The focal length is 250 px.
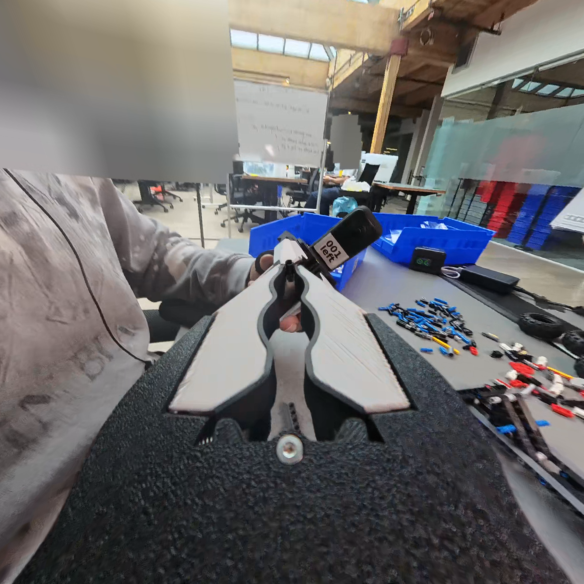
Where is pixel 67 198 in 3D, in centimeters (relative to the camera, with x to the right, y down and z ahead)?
(-21.8, -9.1, 23.8)

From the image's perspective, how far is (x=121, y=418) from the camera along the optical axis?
0.061 meters

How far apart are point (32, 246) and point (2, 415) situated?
11.5 centimetres

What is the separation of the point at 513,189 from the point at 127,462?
568.3cm

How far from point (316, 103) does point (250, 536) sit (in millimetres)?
2775

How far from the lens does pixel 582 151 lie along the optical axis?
308.2 cm

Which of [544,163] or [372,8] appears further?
[372,8]

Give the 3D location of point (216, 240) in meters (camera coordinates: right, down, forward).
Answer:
(-0.941, -0.648, 3.062)

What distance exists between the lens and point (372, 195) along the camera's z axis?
9.722 feet

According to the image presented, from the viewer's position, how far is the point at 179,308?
14.85 inches

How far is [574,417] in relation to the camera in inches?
10.65

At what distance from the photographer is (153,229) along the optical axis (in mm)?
395

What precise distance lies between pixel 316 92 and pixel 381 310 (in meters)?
2.473

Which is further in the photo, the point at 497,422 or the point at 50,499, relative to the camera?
the point at 497,422

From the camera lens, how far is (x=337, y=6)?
4.087 metres

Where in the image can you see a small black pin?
(289,274)

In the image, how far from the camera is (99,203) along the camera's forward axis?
298mm

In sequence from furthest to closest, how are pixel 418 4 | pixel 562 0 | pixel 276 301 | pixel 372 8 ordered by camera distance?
pixel 372 8 → pixel 418 4 → pixel 562 0 → pixel 276 301
